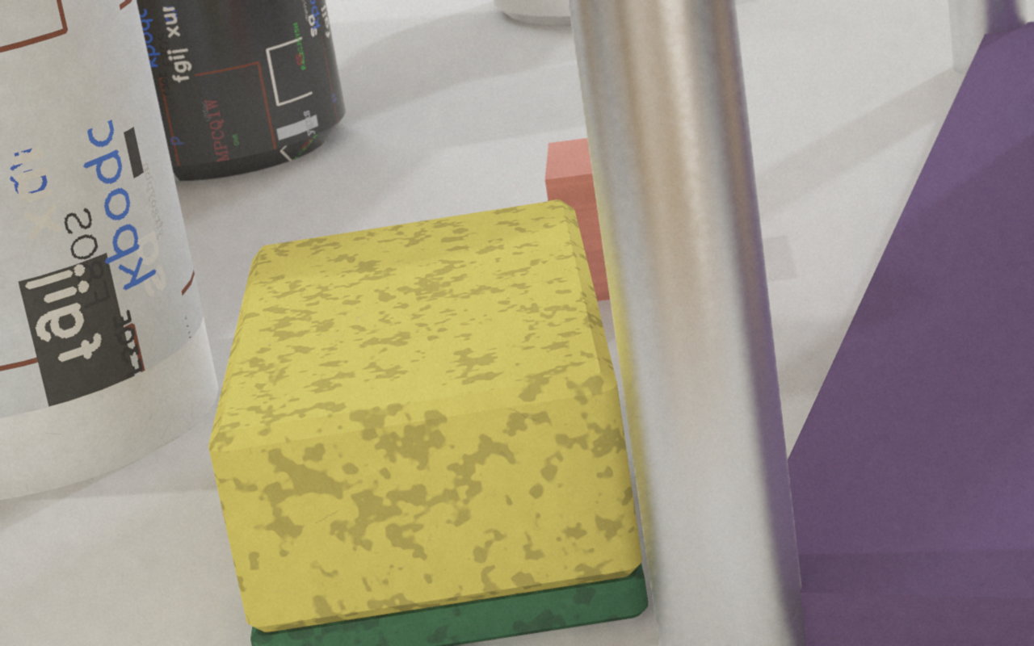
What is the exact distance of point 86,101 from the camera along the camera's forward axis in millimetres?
353

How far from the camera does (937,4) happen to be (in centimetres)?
60.5

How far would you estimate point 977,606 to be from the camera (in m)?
0.260

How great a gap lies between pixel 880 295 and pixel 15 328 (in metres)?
0.148

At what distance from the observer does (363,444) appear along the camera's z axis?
0.278m

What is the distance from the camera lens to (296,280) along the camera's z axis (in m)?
0.334

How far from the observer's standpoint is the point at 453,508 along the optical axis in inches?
11.09

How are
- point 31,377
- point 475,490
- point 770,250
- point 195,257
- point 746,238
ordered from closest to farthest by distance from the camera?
point 746,238
point 475,490
point 31,377
point 770,250
point 195,257

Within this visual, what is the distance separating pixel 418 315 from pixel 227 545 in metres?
0.053

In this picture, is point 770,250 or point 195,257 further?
point 195,257

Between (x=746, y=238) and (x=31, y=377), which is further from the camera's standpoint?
(x=31, y=377)

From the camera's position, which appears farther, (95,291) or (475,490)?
(95,291)

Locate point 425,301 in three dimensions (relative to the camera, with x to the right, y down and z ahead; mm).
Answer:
(-14, -3, 316)

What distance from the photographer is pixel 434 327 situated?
304 millimetres

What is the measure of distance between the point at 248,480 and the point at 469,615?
3.6 cm

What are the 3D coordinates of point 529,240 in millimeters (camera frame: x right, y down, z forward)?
(2, -13, 336)

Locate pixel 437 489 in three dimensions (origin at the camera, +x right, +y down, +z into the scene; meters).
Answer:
(-0.011, 0.022, 0.281)

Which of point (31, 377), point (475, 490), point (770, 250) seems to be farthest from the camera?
point (770, 250)

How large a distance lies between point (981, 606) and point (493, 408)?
68mm

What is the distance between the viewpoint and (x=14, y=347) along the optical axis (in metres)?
0.354

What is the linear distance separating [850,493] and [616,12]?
8.9cm

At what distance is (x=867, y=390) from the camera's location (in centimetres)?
32.5

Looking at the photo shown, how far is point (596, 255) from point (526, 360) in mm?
125
